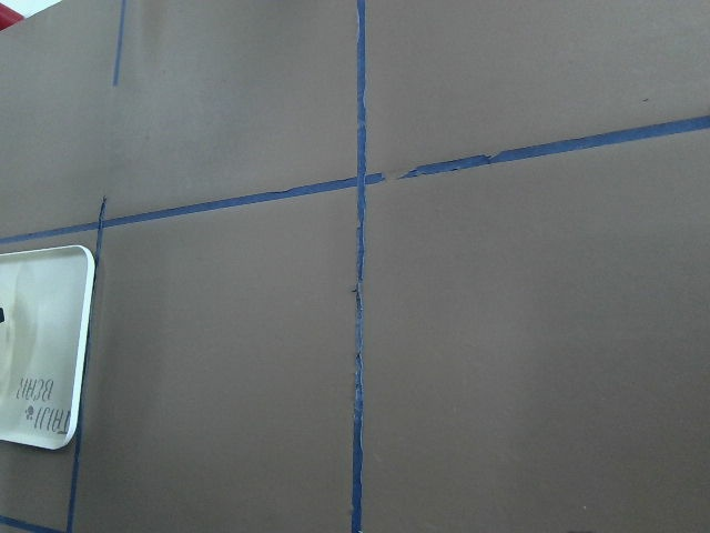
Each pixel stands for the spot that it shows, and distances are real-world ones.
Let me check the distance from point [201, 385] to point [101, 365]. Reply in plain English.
A straight line from point [201, 385] to point [101, 365] would be 6.8 in long.
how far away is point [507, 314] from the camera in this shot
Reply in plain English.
Point [507, 314] lies at roughly 17.0 in from the camera.
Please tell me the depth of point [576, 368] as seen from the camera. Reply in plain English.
Along the camera's viewing axis, point [576, 368] is 15.8 in out.
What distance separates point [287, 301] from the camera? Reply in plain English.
Point [287, 301] sits 21.2 in from the camera.
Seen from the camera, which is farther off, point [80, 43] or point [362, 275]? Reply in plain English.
Measured from the camera, the farther of point [80, 43] and point [362, 275] is point [80, 43].
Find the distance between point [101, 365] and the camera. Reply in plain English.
From where the picture was taken, point [101, 365] is about 25.8 in away.
